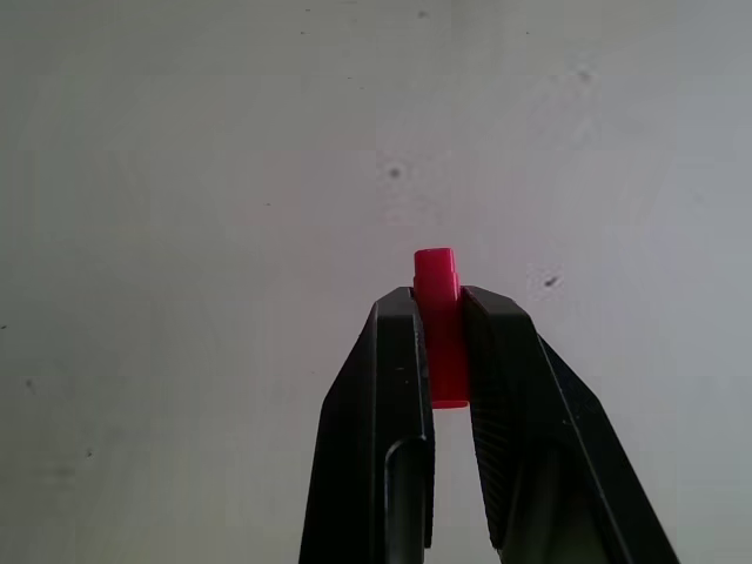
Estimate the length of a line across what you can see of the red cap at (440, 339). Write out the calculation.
Actual span ~ 3.3 cm
Endpoints: (433, 250), (447, 408)
Span in the image = sqrt((447 - 433)**2 + (408 - 250)**2) = 159 px
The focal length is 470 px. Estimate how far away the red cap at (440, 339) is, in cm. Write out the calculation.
Distance = focal length * actual span / span in the image = 470 * 3.3 / 159 = 9.8 cm
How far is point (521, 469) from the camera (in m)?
0.06
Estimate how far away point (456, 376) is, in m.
0.09
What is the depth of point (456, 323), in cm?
9.0
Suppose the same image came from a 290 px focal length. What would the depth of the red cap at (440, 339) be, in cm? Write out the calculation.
Distance = focal length * actual span / span in the image = 290 * 3.3 / 159 = 6.0 cm
